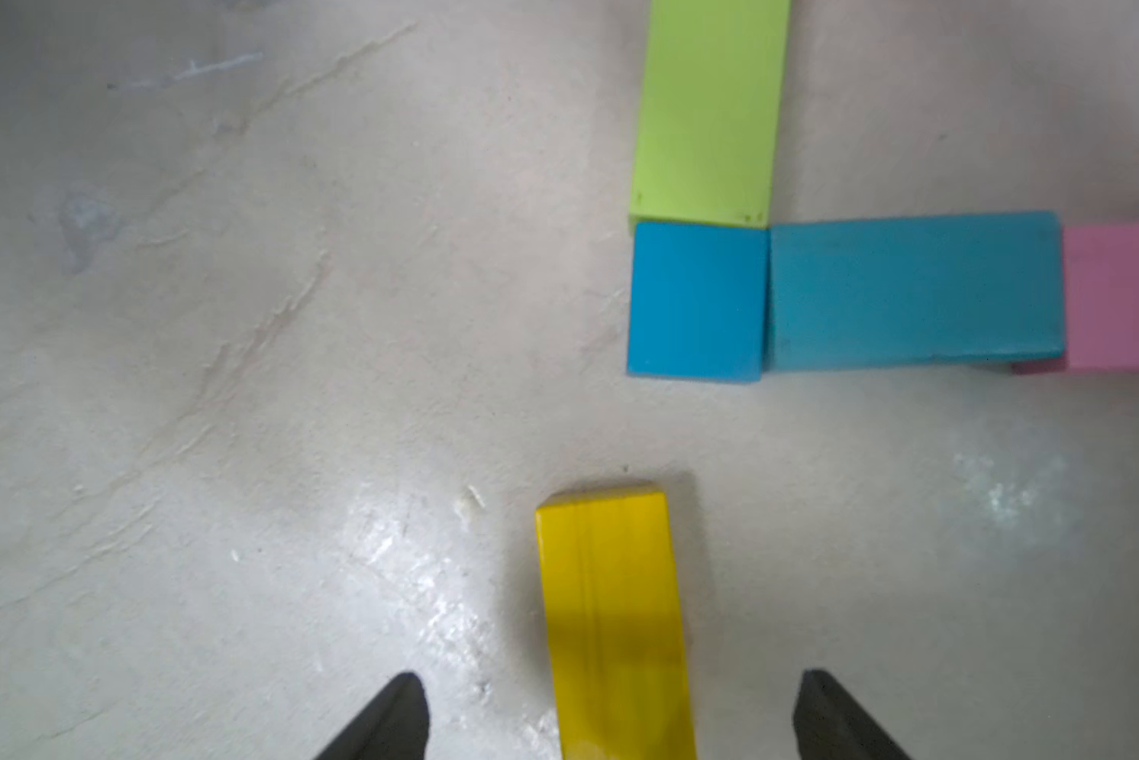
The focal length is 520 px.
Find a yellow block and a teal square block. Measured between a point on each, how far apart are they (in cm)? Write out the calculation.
Yellow block: pixel (613, 636), depth: about 11.3 cm
Teal square block: pixel (695, 300), depth: about 11.1 cm
Offset in the image plane: about 7.1 cm
Depth offset = 11.3 - 11.1 = 0.2 cm
Total distance = sqrt(offset in the image plane^2 + depth offset^2) = sqrt(7.1^2 + 0.2^2) = 7.1 cm
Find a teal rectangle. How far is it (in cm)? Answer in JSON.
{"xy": [912, 293], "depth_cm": 11.0}
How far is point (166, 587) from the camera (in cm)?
12.8
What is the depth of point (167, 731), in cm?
12.8
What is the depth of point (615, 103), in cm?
12.6
